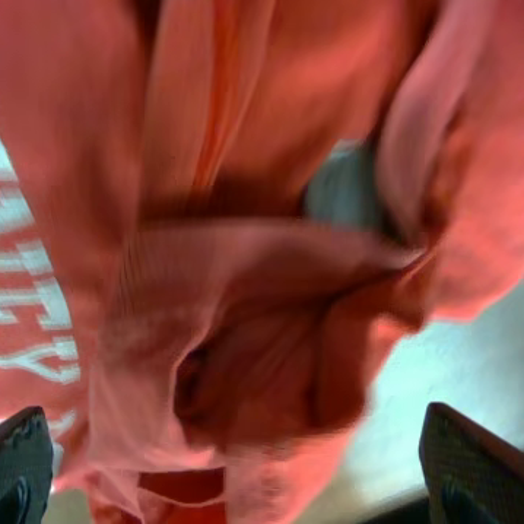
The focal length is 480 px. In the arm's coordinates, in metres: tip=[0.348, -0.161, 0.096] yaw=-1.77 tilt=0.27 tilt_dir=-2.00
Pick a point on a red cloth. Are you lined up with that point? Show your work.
Red cloth: pixel (67, 149)
Where the gripper would land: (173, 235)
Gap right in the picture: about -0.031 m
Gap up in the picture: about 0.033 m
Picture right, in the arm's axes = (cos(yaw), sin(yaw)) = (cos(-1.77), sin(-1.77)) = (-0.198, -0.980)
Picture up, in the arm's axes = (-sin(yaw), cos(yaw)) = (0.980, -0.198)
Move = gap right * picture right + gap up * picture up = -0.031 * (-0.198, -0.980) + 0.033 * (0.980, -0.198) = (0.038, 0.024) m
New position = tip + move = (0.348, -0.161) + (0.038, 0.024) = (0.386, -0.137) m
Length of the move = sqrt(0.038^2 + 0.024^2) = 0.045 m
Lined up (within 0.02 m)? 0.045 >= 0.02, so no
